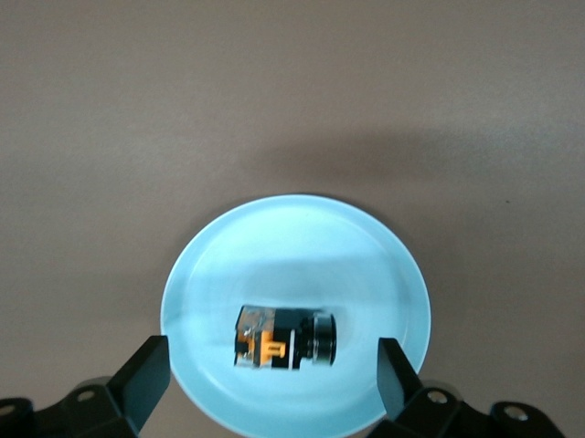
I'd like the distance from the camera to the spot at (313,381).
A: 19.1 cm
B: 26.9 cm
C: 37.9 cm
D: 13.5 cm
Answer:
B
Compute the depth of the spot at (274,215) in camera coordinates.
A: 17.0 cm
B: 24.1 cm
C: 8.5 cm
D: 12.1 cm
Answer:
B
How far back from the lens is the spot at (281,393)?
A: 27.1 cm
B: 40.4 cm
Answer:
A
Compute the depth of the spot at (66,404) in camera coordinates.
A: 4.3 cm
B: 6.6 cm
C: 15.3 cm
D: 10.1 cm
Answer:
D
